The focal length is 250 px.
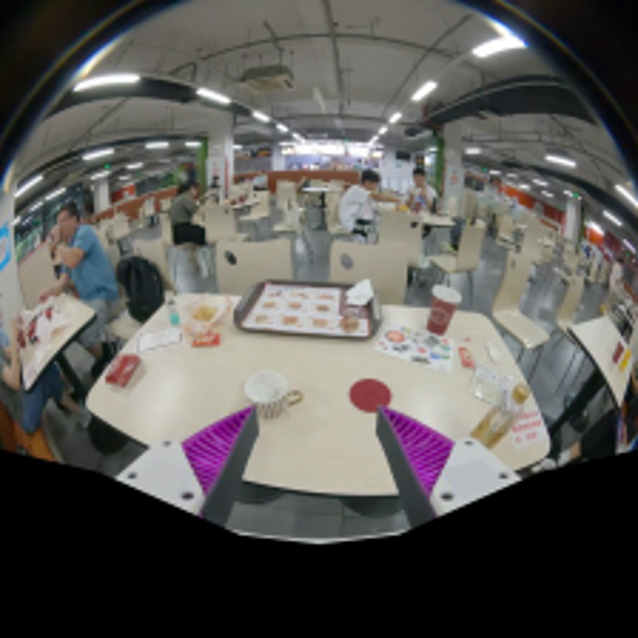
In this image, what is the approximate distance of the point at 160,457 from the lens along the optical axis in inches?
2.82

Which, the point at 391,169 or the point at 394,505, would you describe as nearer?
the point at 394,505

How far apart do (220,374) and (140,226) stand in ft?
18.784

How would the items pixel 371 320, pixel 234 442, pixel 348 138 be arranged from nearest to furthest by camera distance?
pixel 234 442
pixel 371 320
pixel 348 138

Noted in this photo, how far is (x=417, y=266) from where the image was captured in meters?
1.865

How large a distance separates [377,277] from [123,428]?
3.356 feet

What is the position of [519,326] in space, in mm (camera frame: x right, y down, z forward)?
(1256, 54, 1185)

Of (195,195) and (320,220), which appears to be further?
(320,220)

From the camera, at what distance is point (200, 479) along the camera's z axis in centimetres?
6.9

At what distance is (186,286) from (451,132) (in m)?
6.710

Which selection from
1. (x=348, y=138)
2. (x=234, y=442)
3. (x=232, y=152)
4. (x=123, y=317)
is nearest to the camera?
(x=234, y=442)

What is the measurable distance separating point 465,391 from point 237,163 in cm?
785.4

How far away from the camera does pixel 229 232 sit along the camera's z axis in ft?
6.851

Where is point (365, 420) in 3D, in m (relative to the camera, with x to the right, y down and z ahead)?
(0.088, 0.198, 0.448)

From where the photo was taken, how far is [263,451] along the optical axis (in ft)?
1.261

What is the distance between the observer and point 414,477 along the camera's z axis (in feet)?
0.240

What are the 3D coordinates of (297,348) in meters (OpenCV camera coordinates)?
(-0.057, 0.078, 0.619)

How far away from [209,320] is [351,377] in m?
0.422

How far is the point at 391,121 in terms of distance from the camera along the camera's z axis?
4.431 meters

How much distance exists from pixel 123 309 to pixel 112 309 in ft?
0.302

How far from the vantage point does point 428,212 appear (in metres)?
2.376

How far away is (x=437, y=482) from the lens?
0.066 meters

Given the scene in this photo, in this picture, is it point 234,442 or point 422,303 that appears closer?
point 234,442
